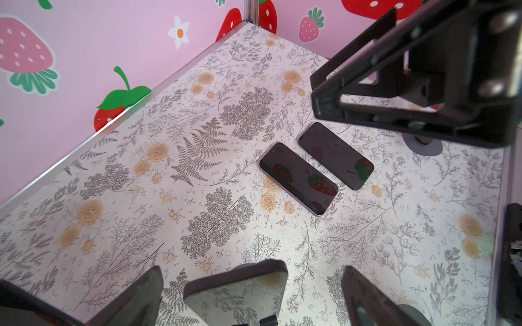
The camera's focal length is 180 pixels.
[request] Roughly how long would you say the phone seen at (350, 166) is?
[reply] 142mm
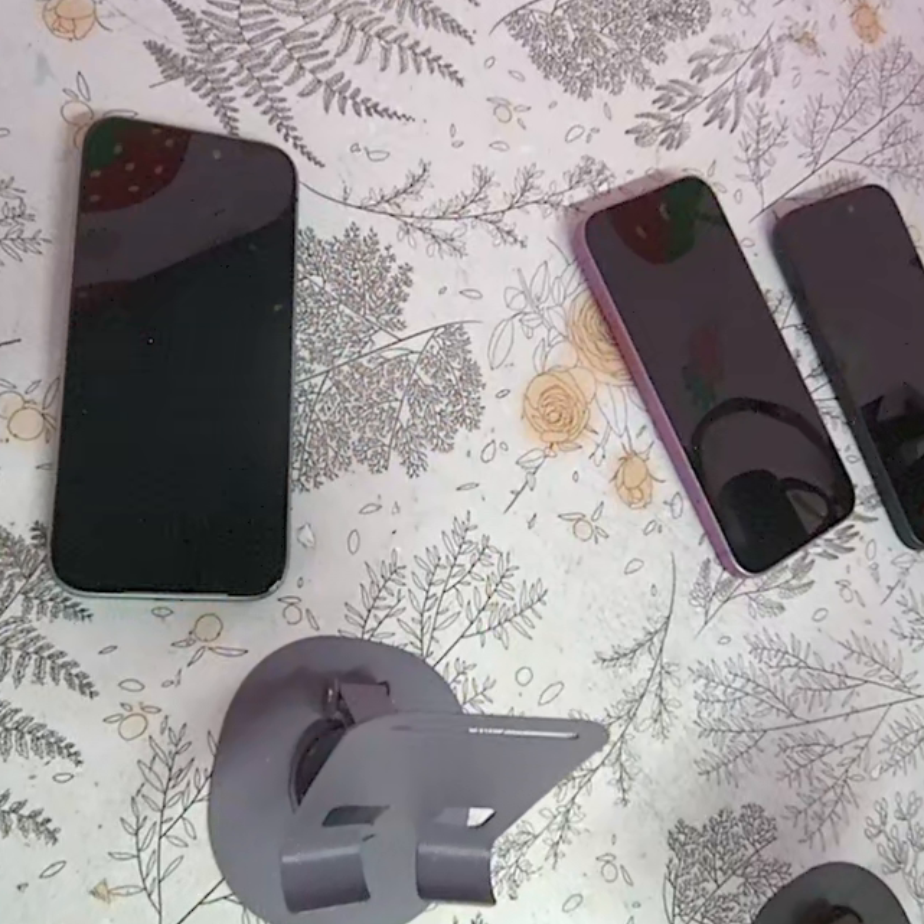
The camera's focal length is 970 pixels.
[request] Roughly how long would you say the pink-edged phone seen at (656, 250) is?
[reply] 141mm
